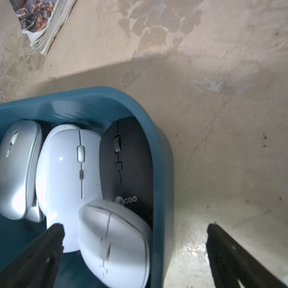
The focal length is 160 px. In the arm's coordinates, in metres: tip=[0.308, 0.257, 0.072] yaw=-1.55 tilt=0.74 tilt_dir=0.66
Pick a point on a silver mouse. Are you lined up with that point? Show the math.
Silver mouse: at (17, 169)
Spot straight below the gripper: (167, 209)
Gap right in the picture ≈ -0.141 m
Gap up in the picture ≈ 0.031 m
Picture right, in the arm's axes = (cos(yaw), sin(yaw)) = (cos(-1.55), sin(-1.55)) = (0.021, -1.000)
Picture up, in the arm's axes = (-sin(yaw), cos(yaw)) = (1.000, 0.021)
Move = gap right · picture right + gap up · picture up = -0.141 · (0.021, -1.000) + 0.031 · (1.000, 0.021) = (0.028, 0.142) m
Target = tip + move = (0.308, 0.257) + (0.028, 0.142) = (0.336, 0.399) m
Length of the move = √(0.028² + 0.142²) = 0.145 m
Lined up (within 0.02 m)? 0.145 ≥ 0.02, so no
